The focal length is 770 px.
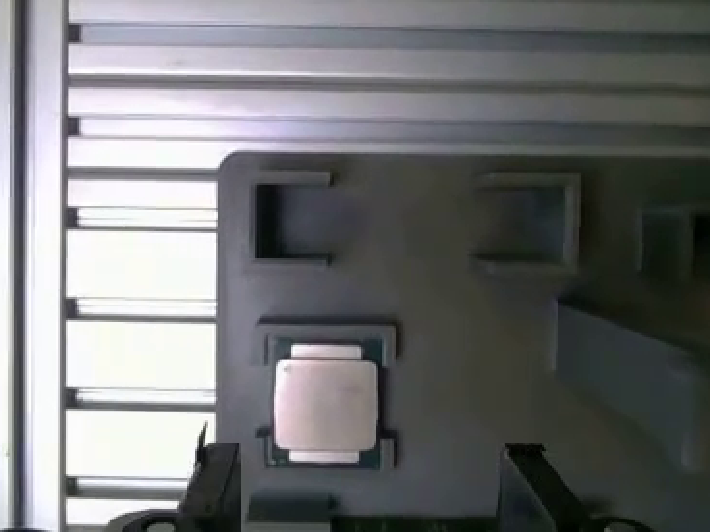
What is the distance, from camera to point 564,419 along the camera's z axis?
33.4cm

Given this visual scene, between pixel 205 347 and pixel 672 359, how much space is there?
193 millimetres

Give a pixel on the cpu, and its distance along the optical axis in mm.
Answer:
(327,405), 313 mm

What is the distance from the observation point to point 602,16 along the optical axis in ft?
1.07

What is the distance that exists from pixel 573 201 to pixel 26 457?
256mm

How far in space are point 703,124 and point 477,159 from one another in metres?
0.10

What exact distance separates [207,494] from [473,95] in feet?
0.79

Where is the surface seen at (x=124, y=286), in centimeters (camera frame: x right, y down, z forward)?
(-10.0, 0.9, 32.7)

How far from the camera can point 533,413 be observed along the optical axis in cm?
33.2

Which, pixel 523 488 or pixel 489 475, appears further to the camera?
pixel 489 475

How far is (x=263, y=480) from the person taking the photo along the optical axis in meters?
0.33

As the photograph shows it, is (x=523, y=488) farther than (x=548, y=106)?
No

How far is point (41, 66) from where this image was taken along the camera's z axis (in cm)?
31.8

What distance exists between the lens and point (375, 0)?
1.057 ft

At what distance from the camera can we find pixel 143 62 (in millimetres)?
320

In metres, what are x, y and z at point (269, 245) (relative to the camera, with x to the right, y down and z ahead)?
(-0.035, -0.008, 0.310)

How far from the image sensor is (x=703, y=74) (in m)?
0.33

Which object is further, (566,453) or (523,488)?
(566,453)
